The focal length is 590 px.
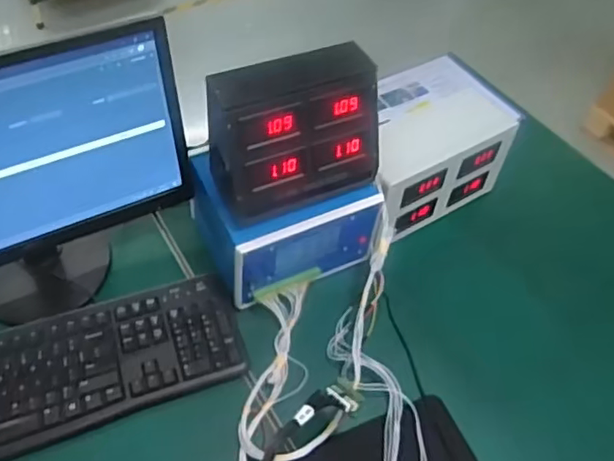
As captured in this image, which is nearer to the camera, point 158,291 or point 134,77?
point 134,77

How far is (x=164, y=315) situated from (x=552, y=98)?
188.6cm

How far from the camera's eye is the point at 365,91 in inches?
26.63

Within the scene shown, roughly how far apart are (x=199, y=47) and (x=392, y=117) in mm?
1690

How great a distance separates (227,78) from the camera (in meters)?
0.623

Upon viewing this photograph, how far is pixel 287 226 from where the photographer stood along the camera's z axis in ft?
2.402

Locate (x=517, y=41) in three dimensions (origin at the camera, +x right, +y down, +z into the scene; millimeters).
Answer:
(816, -739, 2268)

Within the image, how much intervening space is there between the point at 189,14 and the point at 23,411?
6.885ft

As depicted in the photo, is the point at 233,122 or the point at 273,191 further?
the point at 273,191

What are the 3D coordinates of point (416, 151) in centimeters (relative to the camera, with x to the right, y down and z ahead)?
(16.4, -12.0, 88.4)

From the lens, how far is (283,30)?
2572mm

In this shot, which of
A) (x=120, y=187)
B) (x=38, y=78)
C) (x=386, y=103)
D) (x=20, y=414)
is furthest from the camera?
(x=386, y=103)

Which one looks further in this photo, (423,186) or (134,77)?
(423,186)

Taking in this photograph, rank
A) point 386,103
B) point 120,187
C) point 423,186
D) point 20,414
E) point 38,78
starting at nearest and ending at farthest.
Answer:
point 38,78
point 20,414
point 120,187
point 423,186
point 386,103

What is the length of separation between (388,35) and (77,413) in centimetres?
224.1

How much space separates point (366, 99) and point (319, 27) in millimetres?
2089

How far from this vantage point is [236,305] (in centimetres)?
78.6

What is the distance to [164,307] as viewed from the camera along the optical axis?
30.42 inches

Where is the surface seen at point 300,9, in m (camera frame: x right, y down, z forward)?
(-0.030, -1.008, 2.591)

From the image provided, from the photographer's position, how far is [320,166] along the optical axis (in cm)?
70.0

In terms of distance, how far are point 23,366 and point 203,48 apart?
2040 mm

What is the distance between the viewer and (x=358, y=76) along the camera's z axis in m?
0.661

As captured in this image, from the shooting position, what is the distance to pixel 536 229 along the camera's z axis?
0.887 metres
